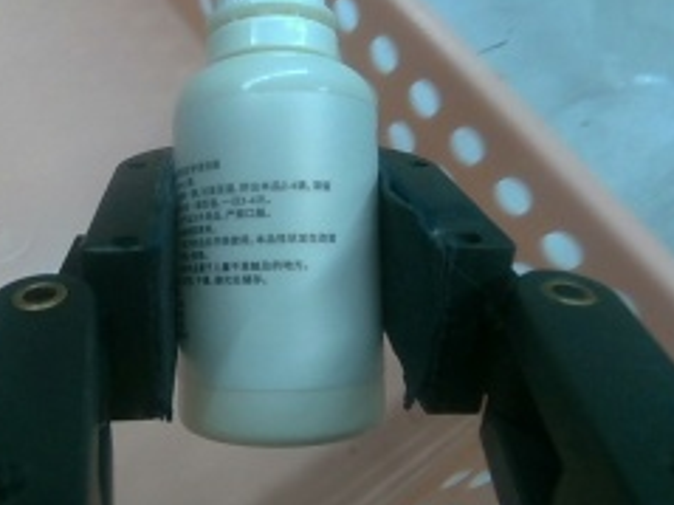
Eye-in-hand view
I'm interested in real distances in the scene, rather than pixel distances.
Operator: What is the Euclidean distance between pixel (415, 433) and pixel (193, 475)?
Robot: approx. 0.06 m
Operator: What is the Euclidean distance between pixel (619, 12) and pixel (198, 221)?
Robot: approx. 0.24 m
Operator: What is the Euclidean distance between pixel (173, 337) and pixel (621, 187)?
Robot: approx. 0.19 m
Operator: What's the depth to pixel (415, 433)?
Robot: approx. 0.18 m
